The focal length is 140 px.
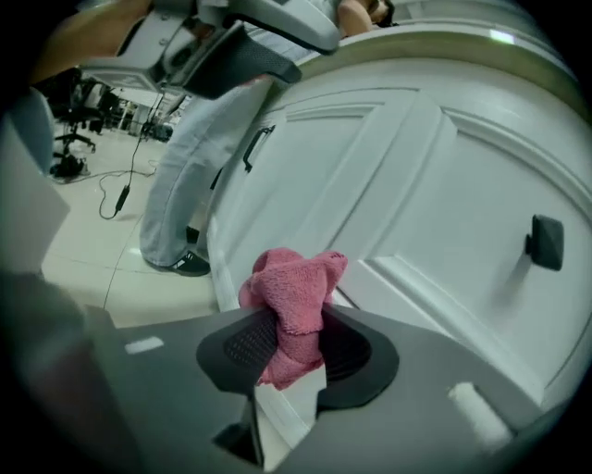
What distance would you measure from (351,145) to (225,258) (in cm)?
33.7

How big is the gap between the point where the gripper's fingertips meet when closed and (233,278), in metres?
0.211

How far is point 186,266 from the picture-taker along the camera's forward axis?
0.461 metres

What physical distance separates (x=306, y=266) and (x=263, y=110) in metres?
0.540

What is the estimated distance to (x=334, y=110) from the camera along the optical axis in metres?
0.155

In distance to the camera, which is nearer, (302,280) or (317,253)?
(302,280)

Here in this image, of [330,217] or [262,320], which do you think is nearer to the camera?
[262,320]

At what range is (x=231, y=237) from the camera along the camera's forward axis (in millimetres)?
307

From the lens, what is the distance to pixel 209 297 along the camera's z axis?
0.467m

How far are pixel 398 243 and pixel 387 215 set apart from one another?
2.3 cm

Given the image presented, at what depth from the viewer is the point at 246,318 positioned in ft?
0.240

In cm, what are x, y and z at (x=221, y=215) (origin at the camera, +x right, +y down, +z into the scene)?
(-23.8, -6.0, 40.4)

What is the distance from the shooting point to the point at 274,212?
206 millimetres

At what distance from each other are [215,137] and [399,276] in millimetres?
481

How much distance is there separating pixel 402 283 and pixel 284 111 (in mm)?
381

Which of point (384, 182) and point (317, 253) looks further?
point (317, 253)

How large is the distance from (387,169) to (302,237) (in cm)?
10.5

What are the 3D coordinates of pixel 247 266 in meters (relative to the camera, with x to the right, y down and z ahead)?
(-0.088, 0.056, 0.236)

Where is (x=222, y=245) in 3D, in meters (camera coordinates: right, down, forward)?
(-0.199, 0.030, 0.343)

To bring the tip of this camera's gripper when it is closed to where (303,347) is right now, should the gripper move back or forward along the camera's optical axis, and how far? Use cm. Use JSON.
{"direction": "back", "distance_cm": 2.3}

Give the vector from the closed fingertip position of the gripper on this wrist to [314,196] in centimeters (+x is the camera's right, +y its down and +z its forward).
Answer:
(2.6, -9.6, 4.9)

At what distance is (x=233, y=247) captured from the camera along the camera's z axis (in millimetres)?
291

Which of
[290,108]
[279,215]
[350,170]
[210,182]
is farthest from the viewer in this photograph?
[210,182]

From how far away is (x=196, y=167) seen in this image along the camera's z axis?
1.067ft

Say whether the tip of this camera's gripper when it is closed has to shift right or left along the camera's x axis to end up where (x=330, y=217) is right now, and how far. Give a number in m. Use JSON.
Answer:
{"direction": "right", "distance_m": 0.039}

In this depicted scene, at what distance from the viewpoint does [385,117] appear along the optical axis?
0.337ft

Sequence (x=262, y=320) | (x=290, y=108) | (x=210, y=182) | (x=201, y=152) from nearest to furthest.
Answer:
(x=262, y=320)
(x=290, y=108)
(x=201, y=152)
(x=210, y=182)
